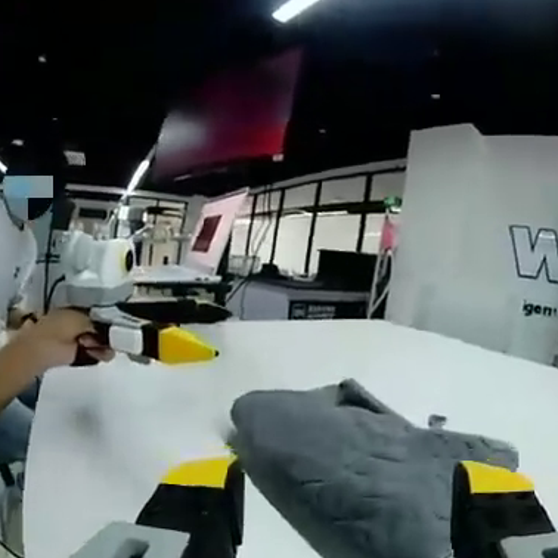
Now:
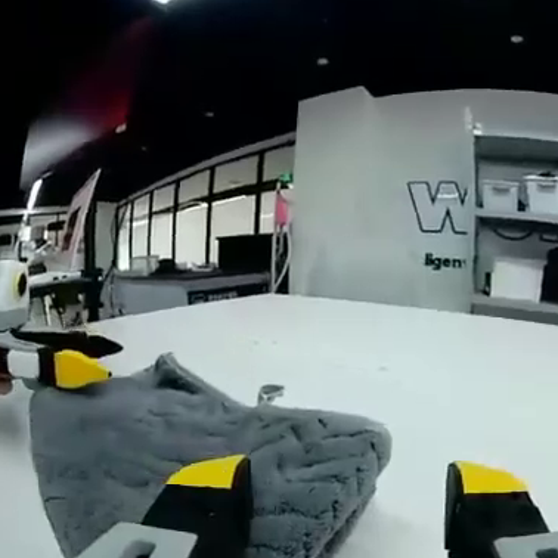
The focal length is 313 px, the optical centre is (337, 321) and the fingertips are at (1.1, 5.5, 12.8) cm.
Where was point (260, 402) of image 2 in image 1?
[431, 426]
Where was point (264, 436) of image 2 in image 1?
[447, 448]
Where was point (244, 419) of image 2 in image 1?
[424, 438]
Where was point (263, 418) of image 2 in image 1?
[443, 437]
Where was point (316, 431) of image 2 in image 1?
[483, 448]
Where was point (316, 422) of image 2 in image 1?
[481, 443]
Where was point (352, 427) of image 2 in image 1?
[502, 447]
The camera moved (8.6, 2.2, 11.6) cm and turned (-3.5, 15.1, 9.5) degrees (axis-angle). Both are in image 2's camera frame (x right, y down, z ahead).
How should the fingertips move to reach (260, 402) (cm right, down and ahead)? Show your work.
Match in image 1: (431, 426)
Lens distortion: too large to triangulate
Depth ≈ 21.6 cm
Right of the camera ≈ -5.6 cm
Down from the camera ≈ 5.8 cm
Offset = (right, down, depth) - fingertips = (-5.6, 5.8, 21.6) - (1.1, 5.5, 12.8) = (-6.7, 0.3, 8.8) cm
Would closing now pinch that exact spot? no
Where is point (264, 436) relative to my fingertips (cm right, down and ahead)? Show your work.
Match in image 1: (447, 448)
Lens distortion: too large to triangulate
Depth ≈ 16.2 cm
Right of the camera ≈ -4.0 cm
Down from the camera ≈ 6.4 cm
Offset = (right, down, depth) - fingertips = (-4.0, 6.4, 16.2) - (1.1, 5.5, 12.8) = (-5.1, 0.9, 3.4) cm
Would closing now pinch that exact spot? no
